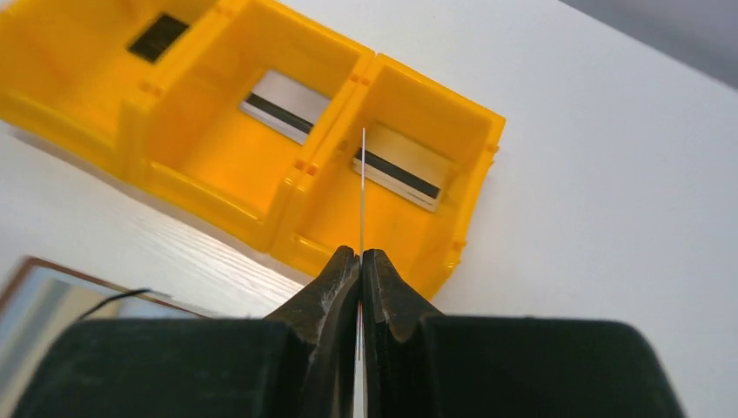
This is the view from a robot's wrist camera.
**Question:** Checking: how far is the point at column 490, row 275 from my camera right now?
**Answer:** approx. 33.9 centimetres

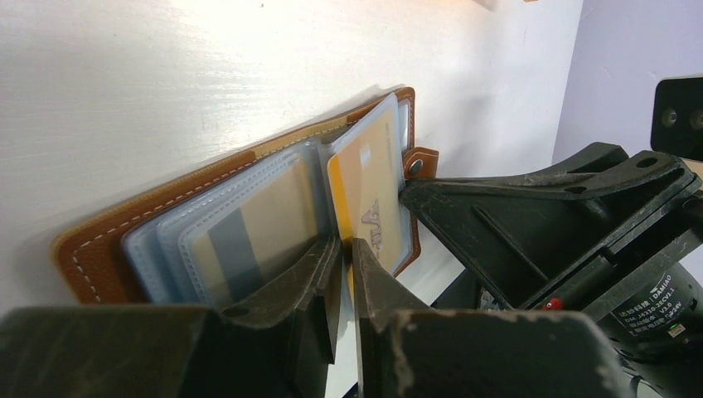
**Question:** Checking: how far is the point at column 63, row 89 from my camera right now?
**Answer:** approx. 7.4 centimetres

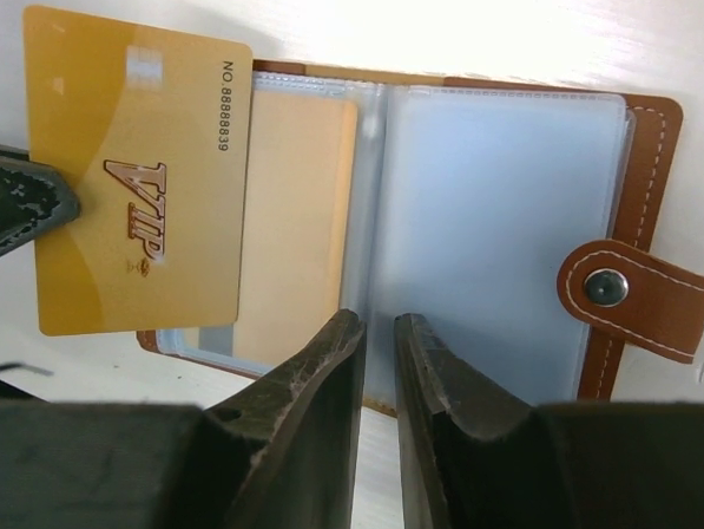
**Question:** Checking: how far is the point at column 122, row 130 from my camera right now?
**Answer:** approx. 14.0 centimetres

